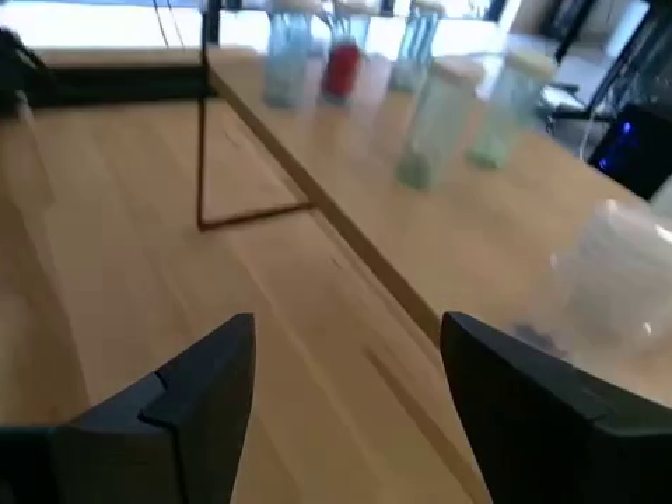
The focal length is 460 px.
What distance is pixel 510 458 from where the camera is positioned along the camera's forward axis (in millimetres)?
79

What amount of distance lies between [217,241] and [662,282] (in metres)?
0.324

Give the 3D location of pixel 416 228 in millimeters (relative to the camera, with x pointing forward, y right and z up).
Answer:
(209, 36, 11)

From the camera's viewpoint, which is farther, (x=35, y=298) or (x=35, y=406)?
(x=35, y=298)

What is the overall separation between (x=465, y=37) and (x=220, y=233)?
4.211 metres

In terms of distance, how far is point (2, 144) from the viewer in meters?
0.419

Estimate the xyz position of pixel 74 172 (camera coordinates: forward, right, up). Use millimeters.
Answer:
(413, -246, 74)

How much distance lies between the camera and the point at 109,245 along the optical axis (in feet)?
1.169

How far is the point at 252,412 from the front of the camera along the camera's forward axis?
0.923ft

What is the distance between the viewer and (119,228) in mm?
372

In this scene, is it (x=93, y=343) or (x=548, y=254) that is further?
(x=93, y=343)

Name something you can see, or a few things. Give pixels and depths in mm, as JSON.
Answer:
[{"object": "shelf", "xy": [486, 210], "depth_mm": 235}]

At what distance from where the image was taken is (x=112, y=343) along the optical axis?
11.53 inches

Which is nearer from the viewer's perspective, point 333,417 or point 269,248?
point 333,417

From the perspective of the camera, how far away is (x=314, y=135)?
0.255 metres

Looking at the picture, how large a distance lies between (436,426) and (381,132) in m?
0.196

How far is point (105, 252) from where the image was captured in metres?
0.349

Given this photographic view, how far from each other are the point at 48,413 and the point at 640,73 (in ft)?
11.664
